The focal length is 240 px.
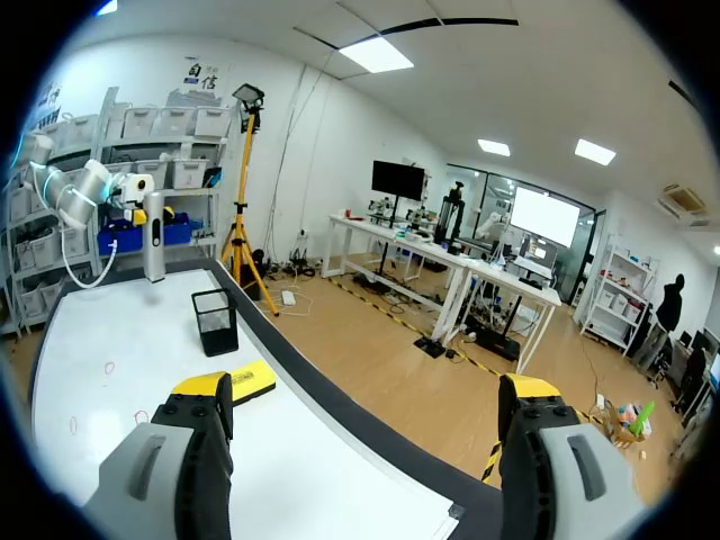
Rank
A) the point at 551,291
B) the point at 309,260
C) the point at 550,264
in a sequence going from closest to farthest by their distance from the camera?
1. the point at 551,291
2. the point at 550,264
3. the point at 309,260

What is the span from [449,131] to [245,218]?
149.74 inches

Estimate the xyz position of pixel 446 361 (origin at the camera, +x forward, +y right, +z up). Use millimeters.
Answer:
(1705, 631, -679)

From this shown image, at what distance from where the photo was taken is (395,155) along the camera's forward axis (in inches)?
150.17

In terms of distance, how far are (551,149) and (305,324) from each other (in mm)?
4291

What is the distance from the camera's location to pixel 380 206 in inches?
121.09

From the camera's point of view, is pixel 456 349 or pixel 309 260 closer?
pixel 456 349

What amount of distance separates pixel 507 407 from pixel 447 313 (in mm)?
1901

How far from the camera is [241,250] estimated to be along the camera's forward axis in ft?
5.889

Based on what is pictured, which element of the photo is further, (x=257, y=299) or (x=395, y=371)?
(x=257, y=299)

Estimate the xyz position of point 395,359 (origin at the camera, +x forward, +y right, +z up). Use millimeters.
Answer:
(1649, 216, -614)

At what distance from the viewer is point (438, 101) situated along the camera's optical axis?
8.439 feet

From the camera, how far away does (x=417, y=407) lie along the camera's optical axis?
1235 mm

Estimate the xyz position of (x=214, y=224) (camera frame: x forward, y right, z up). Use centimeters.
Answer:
(186.8, -142.3, 47.8)

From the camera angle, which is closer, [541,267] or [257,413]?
[257,413]

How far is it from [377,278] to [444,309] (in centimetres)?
98.6

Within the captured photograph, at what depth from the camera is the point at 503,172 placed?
461.2cm

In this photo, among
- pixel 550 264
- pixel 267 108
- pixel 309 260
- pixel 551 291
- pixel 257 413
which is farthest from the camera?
pixel 309 260

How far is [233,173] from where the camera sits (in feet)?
6.470

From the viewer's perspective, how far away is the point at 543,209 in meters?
1.518

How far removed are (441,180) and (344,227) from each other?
3.311 metres

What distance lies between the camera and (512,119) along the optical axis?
228.5cm

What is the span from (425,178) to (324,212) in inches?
58.75
